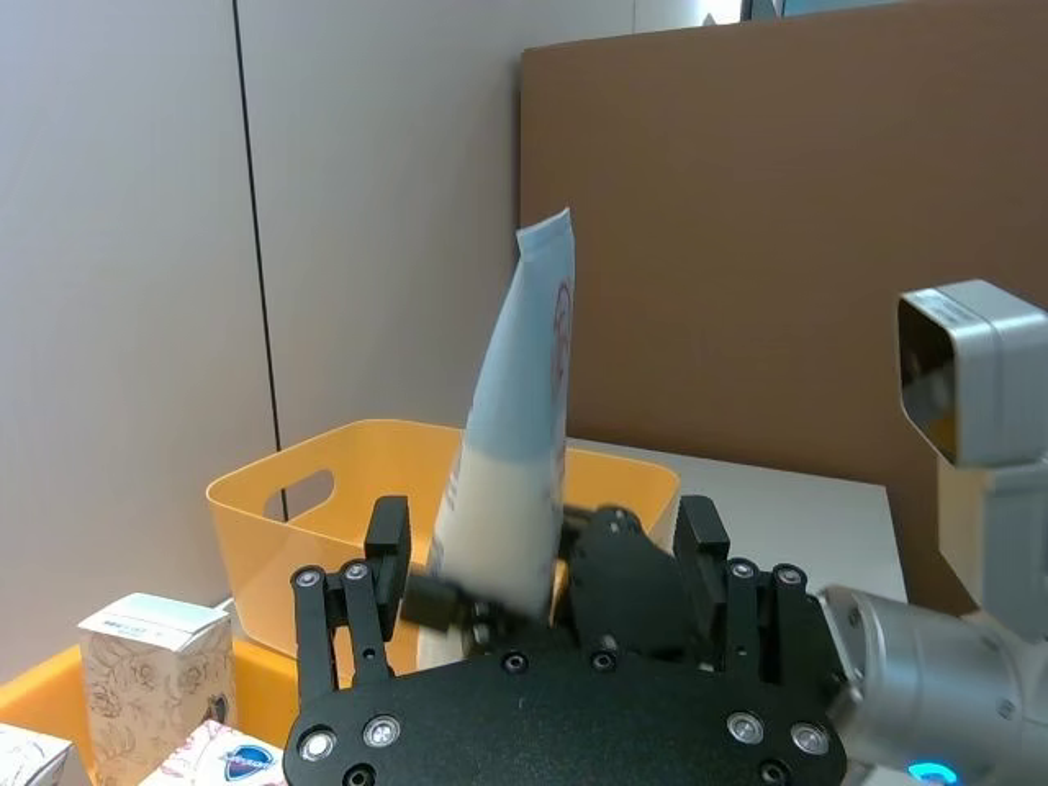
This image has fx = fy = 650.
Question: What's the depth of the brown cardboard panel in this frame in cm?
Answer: I'd say 73.6 cm.

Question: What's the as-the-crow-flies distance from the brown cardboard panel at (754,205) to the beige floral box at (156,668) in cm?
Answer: About 70.8 cm apart.

